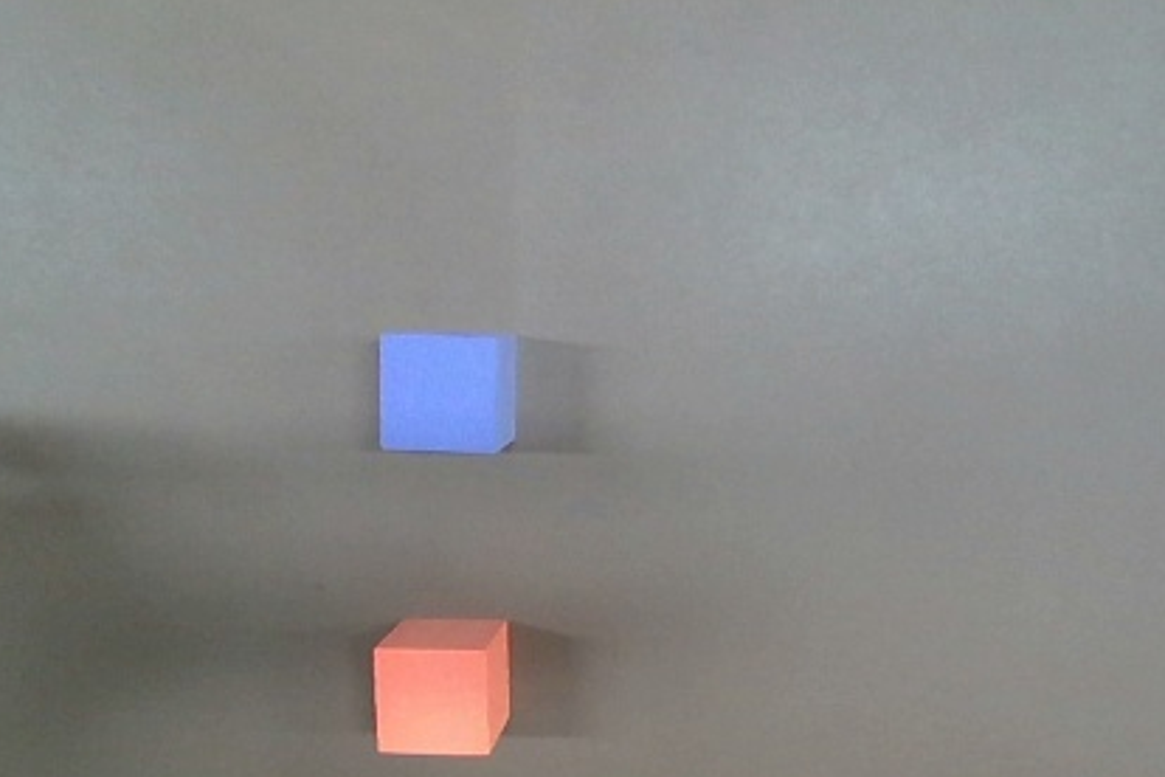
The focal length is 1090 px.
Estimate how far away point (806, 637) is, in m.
0.637
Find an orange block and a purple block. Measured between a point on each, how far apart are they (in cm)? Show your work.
Orange block: pixel (443, 688), depth ≈ 58.6 cm
Purple block: pixel (446, 395), depth ≈ 56.2 cm
Gap in the image plane ≈ 15.6 cm
Depth gap = 58.6 - 56.2 = 2.4 cm
Distance = √(gap in the image plane² + depth gap²) = √(15.6² + 2.4²) = 15.8 cm
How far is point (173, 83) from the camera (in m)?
0.597
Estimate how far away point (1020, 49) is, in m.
0.574
